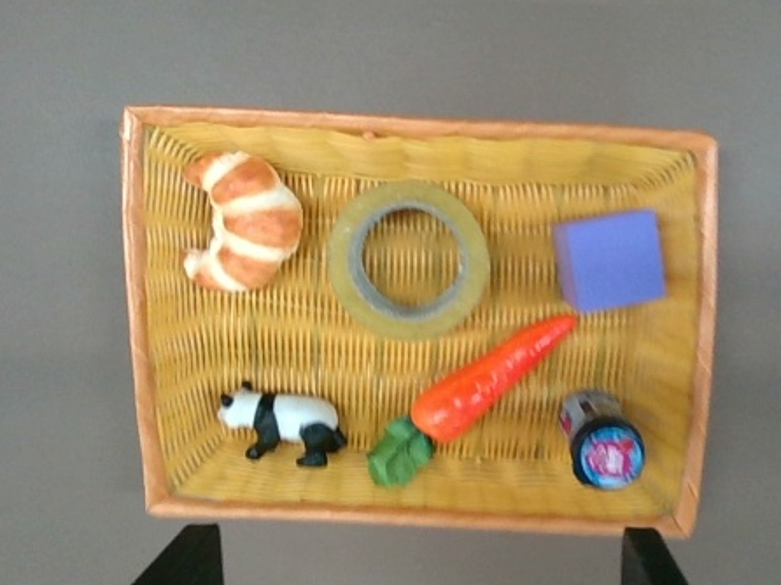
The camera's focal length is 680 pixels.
Question: Is advancing the gripper 800 mm enough to take its fingertips past the tape?
Answer: Yes

Question: For the cube at <608, 254> to end up at the tape, does it shift right or left?
Answer: Left

Question: right or left: where does the cube at <608, 254> have to go to get to the basket at <286, 337>?
Answer: Left

Question: Relative to the croissant, is the tape up or down in the image?
Answer: Down

